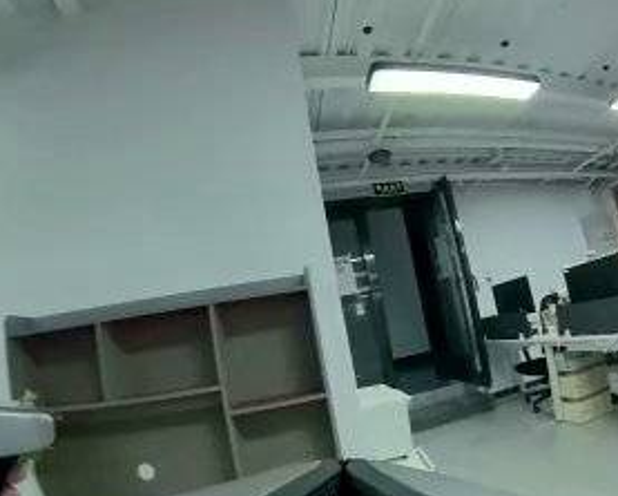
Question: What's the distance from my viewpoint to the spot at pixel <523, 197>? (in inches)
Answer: Depth: 154.2 in.

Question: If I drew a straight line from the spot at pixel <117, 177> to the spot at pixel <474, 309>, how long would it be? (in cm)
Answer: Somewhere around 321.2 cm.

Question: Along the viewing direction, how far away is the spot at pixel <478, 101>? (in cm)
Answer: The depth is 266.3 cm.

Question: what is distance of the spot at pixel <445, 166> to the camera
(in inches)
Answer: Roughly 145.4 in from the viewpoint.

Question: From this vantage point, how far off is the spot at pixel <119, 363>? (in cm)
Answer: 83.7 cm from the camera.

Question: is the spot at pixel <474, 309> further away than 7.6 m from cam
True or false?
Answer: false

